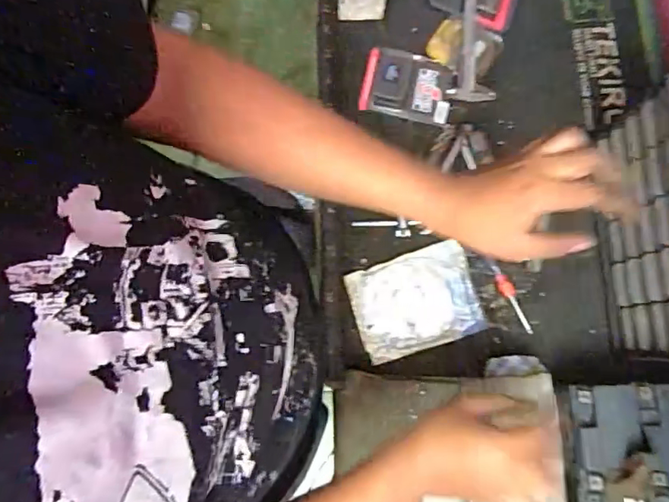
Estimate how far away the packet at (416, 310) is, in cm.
71.1
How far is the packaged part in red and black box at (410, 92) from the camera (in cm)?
78.3
